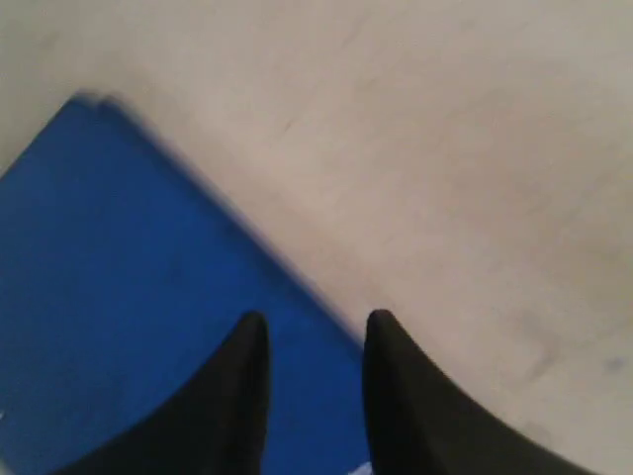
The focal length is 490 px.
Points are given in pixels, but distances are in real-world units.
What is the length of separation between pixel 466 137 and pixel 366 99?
36mm

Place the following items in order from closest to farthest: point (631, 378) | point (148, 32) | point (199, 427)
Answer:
point (199, 427)
point (631, 378)
point (148, 32)

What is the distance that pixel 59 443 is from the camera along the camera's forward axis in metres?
0.207

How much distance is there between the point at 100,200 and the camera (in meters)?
0.195

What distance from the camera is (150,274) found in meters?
0.192

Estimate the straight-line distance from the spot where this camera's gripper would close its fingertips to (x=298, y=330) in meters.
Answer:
0.060

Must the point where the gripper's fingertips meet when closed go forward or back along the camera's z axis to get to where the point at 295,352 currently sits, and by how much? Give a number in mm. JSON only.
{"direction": "forward", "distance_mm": 60}

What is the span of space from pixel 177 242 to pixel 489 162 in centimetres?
11.7

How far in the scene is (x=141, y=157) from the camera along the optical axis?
7.48 inches

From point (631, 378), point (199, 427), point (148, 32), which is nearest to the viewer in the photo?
point (199, 427)

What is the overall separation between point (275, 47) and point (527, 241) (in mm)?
110

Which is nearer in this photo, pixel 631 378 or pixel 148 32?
pixel 631 378

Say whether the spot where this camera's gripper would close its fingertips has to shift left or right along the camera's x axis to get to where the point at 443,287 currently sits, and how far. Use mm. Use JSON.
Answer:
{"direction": "right", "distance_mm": 44}

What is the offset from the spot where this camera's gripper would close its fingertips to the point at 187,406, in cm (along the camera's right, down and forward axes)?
(-2.0, -0.2, -4.2)

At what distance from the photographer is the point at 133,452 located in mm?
65

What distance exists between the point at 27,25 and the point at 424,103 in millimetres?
162

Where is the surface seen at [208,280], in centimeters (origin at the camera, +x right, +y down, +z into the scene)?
(-4.1, 2.4, 18.6)

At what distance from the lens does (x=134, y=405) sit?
0.646ft

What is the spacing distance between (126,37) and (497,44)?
0.446 feet

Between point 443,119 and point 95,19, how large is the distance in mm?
139

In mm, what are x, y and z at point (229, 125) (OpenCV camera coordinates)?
(-32, -35, 181)

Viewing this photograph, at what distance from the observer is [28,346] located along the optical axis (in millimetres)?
208

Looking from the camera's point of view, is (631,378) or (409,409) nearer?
(409,409)

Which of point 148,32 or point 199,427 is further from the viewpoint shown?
point 148,32

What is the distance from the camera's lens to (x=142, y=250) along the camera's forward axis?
19.2 centimetres

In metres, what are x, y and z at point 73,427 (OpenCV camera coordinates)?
(-0.100, 0.087, 0.204)

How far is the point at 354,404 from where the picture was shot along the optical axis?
17.8 centimetres
